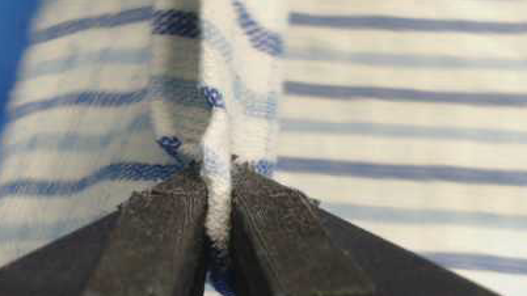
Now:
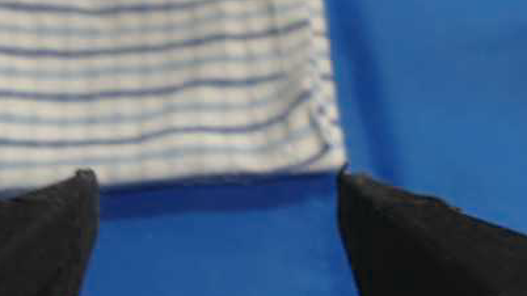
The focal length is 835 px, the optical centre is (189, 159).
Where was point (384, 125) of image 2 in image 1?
out of view
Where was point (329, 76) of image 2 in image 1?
out of view
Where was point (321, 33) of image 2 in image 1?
out of view
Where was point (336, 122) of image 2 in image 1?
out of view
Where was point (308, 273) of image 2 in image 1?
out of view
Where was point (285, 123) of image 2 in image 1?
out of view
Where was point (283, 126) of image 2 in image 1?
out of view
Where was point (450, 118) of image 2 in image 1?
out of view
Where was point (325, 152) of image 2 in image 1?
out of view
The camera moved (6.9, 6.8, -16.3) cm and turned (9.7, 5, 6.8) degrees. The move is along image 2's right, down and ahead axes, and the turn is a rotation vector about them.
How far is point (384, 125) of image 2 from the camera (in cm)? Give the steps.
Match in image 1: out of view, so can't triangulate
Estimated depth ≈ 39.8 cm
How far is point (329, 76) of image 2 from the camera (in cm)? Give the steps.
Match in image 1: out of view, so can't triangulate
Estimated depth ≈ 40.6 cm
